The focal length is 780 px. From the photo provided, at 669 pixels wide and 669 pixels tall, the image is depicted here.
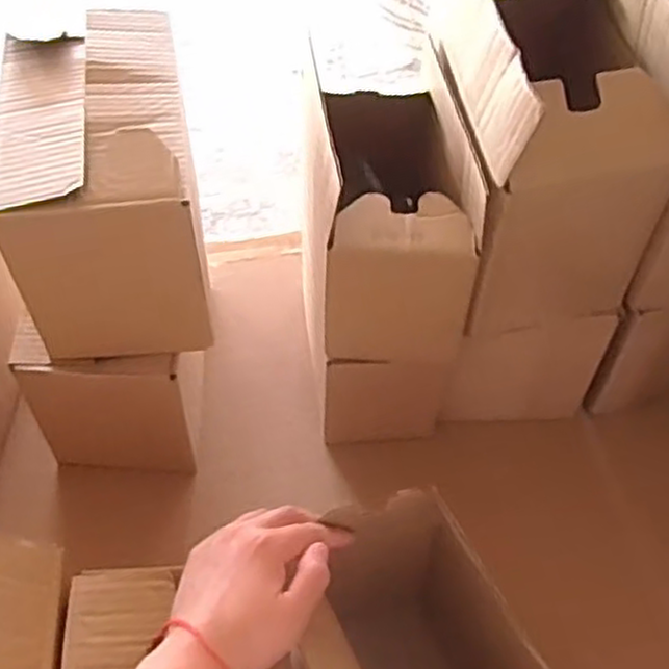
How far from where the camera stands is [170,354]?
60.4 centimetres

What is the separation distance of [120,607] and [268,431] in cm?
29.5

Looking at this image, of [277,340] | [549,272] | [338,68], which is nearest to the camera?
[549,272]

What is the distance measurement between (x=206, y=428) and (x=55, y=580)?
28.2cm

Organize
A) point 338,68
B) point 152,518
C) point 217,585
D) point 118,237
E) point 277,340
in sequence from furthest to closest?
point 338,68, point 277,340, point 152,518, point 118,237, point 217,585

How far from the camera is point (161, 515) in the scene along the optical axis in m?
0.707

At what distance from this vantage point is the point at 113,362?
606 millimetres

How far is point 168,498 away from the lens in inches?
28.21

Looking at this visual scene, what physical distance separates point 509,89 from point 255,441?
40.9cm

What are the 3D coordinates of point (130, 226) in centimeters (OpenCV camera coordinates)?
(-13.4, -7.1, 50.2)

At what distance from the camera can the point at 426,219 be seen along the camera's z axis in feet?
1.821

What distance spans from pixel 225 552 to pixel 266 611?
0.046 m

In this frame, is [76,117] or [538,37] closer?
[76,117]

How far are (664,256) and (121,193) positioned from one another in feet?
1.494

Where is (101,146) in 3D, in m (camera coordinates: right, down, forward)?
(-0.156, -0.126, 0.508)

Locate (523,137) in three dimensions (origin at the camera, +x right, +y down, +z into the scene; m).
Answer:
(0.113, -0.119, 0.476)

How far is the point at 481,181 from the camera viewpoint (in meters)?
0.509

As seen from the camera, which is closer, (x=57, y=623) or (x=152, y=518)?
(x=57, y=623)

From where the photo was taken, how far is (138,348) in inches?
23.29

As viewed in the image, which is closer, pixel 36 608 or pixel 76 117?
pixel 36 608

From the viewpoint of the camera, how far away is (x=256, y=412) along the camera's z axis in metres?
0.763

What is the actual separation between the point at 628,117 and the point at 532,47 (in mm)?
249

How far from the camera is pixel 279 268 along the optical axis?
0.875m
